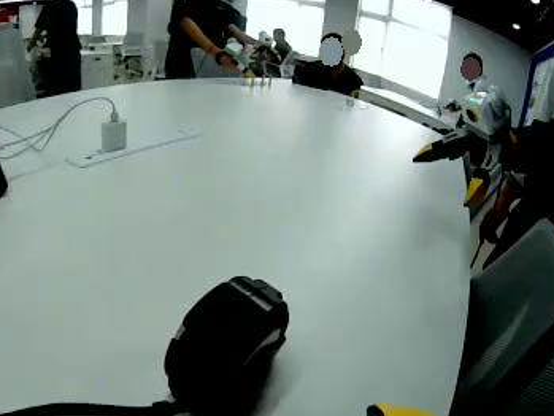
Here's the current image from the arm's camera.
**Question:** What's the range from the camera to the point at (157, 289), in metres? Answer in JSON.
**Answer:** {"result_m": 0.295}

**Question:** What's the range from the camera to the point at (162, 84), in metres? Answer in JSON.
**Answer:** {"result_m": 1.264}

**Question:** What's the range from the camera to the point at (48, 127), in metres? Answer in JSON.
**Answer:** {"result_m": 0.637}

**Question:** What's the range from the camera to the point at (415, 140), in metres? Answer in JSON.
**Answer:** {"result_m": 1.327}

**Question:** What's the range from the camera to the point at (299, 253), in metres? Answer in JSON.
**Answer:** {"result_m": 0.407}

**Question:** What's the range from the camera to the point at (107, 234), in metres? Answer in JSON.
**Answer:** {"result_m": 0.348}

